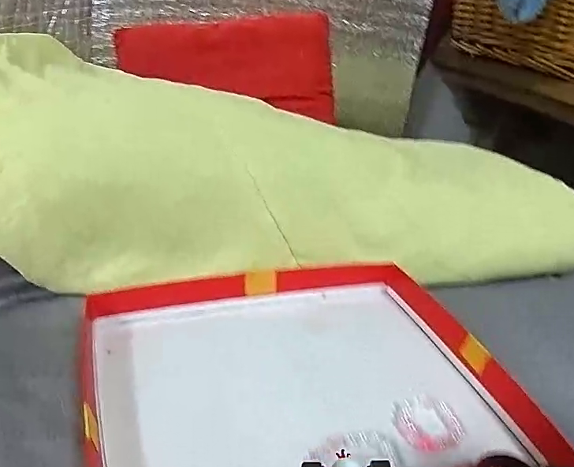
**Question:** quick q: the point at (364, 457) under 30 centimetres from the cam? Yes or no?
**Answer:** yes

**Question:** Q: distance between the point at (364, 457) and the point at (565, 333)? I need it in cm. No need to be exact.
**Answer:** 29 centimetres

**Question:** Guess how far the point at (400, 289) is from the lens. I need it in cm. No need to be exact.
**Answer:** 42 centimetres

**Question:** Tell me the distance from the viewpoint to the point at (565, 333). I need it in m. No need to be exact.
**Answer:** 0.42 metres

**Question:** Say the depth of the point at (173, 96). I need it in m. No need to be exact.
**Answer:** 0.43 metres

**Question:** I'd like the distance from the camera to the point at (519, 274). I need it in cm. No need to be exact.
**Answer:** 50 centimetres

